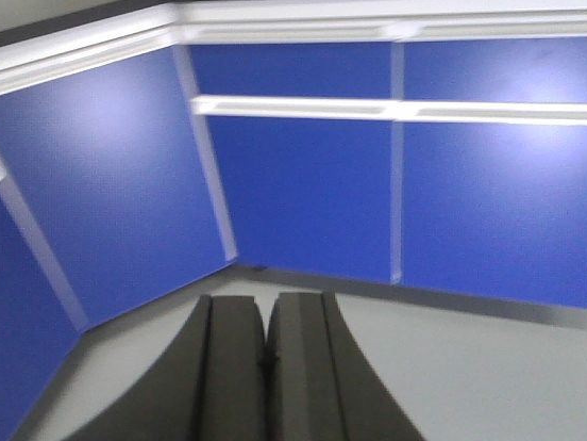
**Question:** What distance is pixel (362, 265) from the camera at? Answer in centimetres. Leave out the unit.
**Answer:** 119.7

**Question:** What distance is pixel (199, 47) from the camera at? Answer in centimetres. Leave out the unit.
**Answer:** 93.2

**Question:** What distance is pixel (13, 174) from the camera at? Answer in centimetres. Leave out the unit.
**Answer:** 91.4

